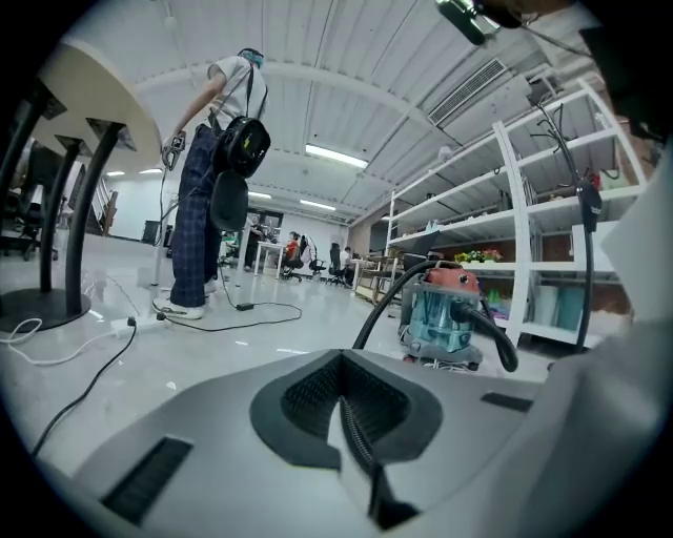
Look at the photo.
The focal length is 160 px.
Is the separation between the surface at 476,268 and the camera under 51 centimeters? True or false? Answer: false
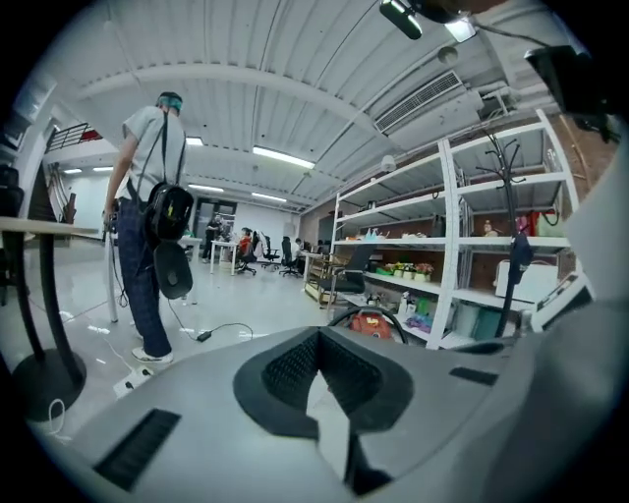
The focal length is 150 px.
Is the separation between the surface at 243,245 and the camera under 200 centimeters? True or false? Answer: false
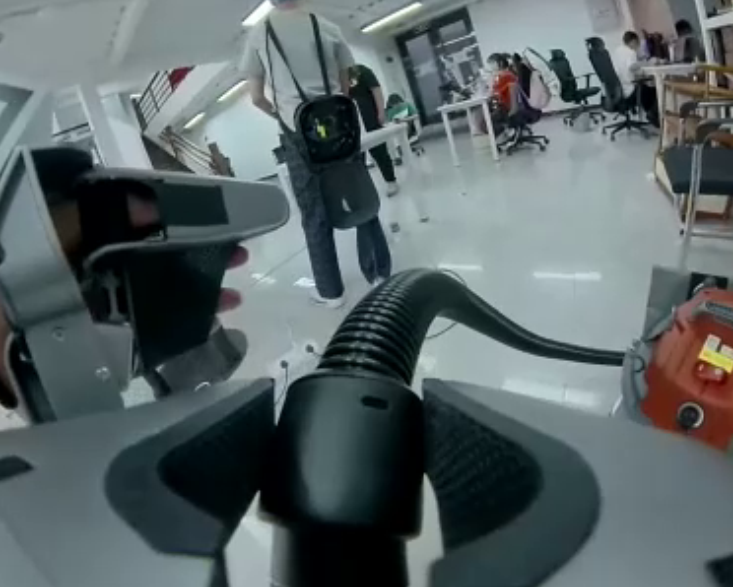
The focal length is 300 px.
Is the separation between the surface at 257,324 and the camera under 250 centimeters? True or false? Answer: true
